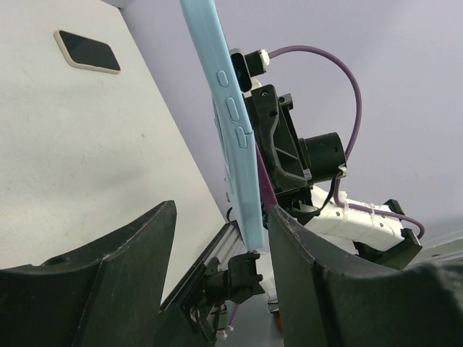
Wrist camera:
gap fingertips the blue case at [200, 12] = 0.09 m
